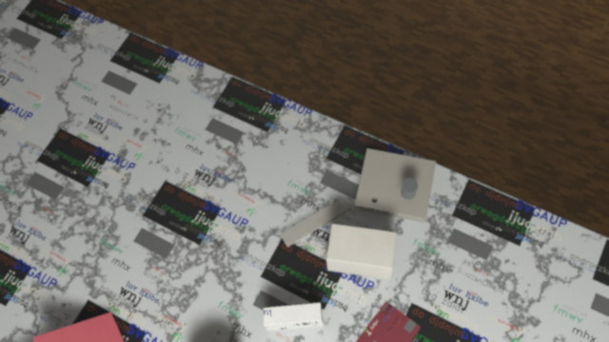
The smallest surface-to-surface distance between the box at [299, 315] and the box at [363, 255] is 0.050 meters.
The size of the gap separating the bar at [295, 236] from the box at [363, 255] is 0.020 meters.
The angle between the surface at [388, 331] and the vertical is 90°.
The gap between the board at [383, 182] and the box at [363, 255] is 0.039 meters.
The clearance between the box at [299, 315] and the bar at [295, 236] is 0.085 meters.
